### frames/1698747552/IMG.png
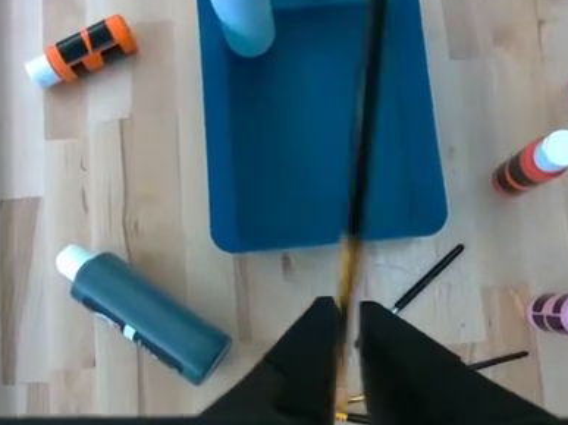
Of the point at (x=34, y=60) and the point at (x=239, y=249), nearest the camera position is the point at (x=239, y=249).
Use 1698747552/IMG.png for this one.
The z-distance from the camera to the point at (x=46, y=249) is 45.0 cm.
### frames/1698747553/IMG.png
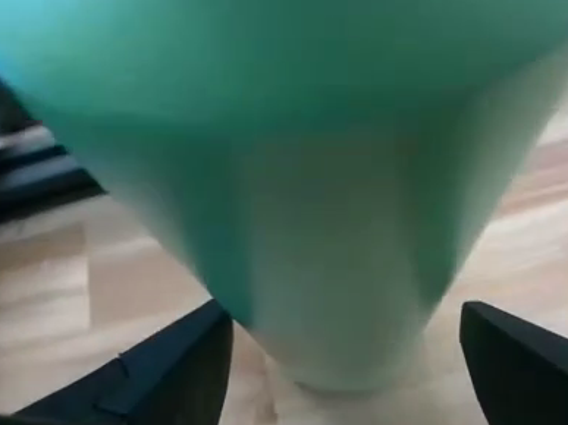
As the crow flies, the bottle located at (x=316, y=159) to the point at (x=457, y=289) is 12.7 cm.
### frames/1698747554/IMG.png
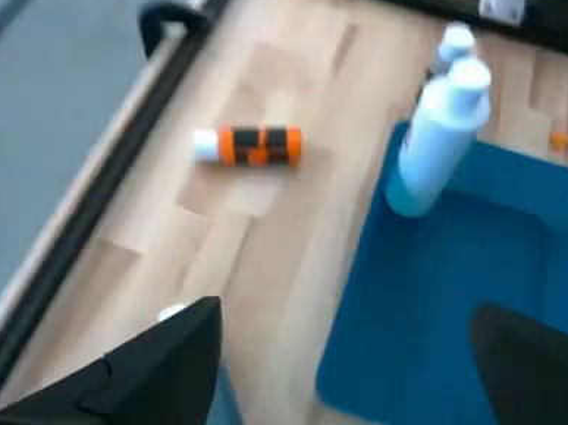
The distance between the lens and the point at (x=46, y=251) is 40.8 cm.
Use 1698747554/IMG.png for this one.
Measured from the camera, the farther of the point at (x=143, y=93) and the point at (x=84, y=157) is the point at (x=84, y=157).
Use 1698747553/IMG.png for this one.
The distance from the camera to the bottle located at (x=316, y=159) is 3.8 cm.
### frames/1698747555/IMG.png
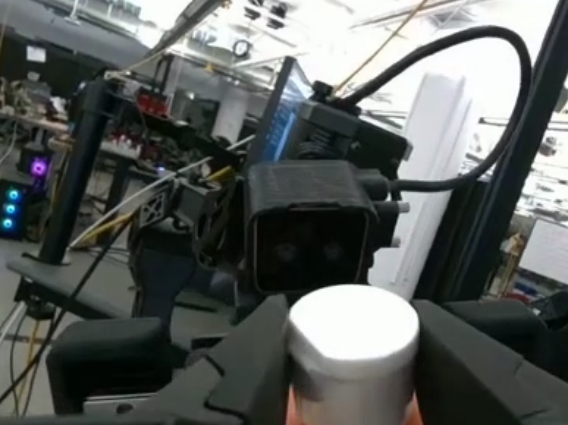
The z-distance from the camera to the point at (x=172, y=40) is 475.7 cm.
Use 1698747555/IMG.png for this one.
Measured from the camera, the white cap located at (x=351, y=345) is 8.5 cm away.
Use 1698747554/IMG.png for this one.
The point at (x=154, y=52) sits 55.4 cm from the camera.
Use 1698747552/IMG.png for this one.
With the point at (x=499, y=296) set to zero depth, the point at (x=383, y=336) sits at -32.8 cm.
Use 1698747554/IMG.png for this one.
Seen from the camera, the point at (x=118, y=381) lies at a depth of 6.8 cm.
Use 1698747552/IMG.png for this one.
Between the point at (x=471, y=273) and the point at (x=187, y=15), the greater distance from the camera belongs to the point at (x=187, y=15).
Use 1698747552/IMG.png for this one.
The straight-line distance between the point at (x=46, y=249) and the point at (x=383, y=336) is 43.7 cm.
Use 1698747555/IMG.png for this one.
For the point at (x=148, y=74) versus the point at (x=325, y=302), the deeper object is the point at (x=148, y=74).
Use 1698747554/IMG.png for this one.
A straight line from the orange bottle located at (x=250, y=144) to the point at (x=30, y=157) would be 127.7 cm long.
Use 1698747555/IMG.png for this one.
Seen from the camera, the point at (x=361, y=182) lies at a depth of 18.5 cm.
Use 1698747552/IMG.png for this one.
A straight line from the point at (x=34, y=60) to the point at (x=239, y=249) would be 27.0 cm long.
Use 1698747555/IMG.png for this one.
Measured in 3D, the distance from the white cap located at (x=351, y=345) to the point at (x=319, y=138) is 16.5 cm.
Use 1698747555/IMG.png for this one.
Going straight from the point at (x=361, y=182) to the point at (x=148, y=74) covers 500.0 cm.
